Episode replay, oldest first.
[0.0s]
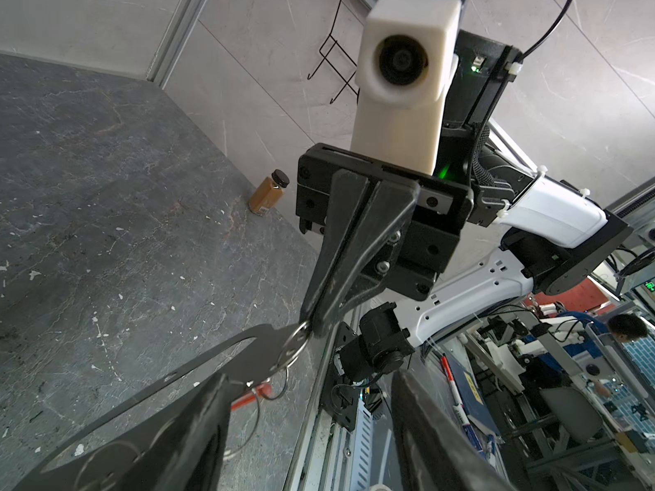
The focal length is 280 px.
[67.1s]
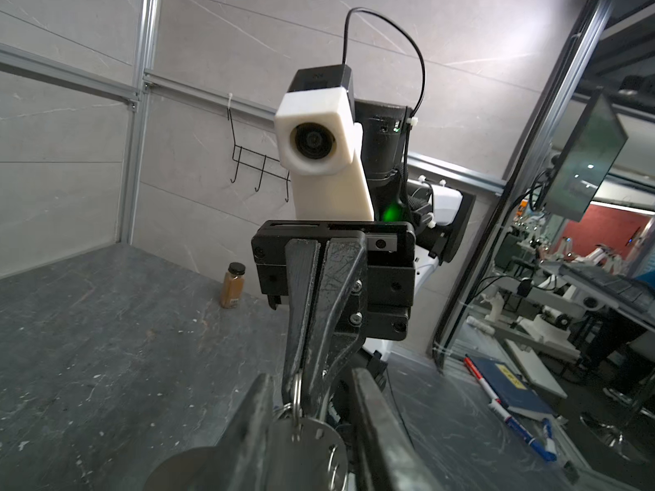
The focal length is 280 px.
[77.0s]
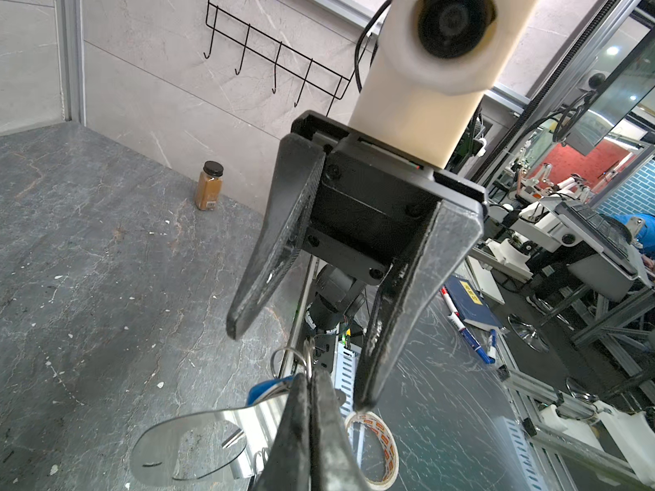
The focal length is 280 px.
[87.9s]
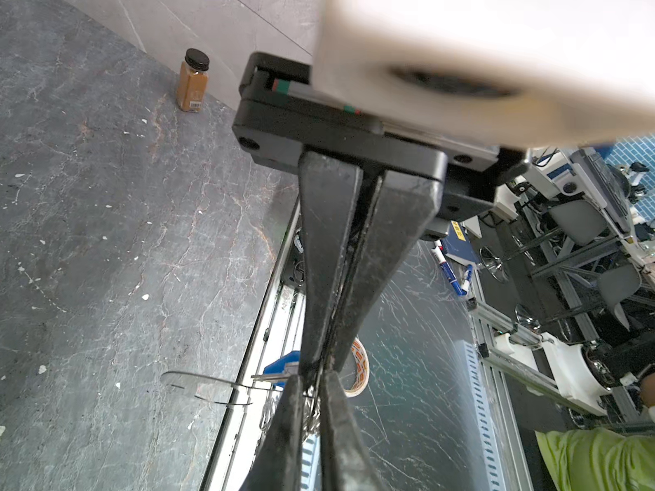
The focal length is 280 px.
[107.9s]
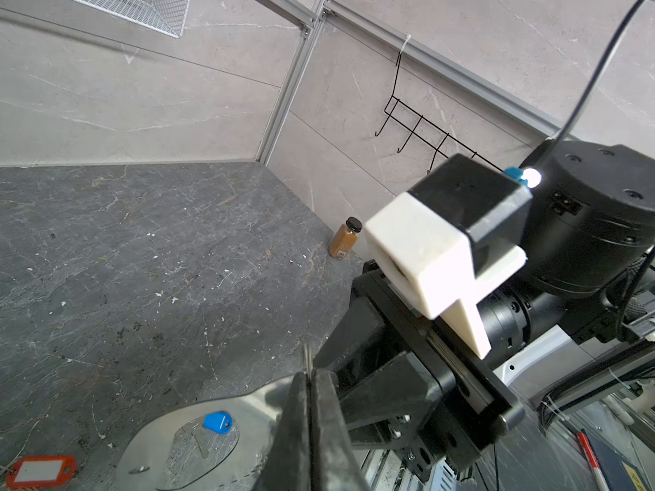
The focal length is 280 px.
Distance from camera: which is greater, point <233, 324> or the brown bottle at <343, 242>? The brown bottle at <343, 242>.
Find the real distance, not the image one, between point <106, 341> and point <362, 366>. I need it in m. Approximately 0.358 meters.
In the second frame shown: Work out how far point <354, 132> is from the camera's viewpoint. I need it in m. Approximately 0.135 meters.
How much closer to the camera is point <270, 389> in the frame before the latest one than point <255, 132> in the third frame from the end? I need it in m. 0.315 meters.
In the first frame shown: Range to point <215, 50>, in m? Approximately 0.679 meters.
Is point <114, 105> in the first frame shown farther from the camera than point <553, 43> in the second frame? No.
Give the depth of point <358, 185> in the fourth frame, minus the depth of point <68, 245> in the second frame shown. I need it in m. -0.607 meters.
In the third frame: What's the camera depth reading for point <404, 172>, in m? Approximately 0.124 meters.
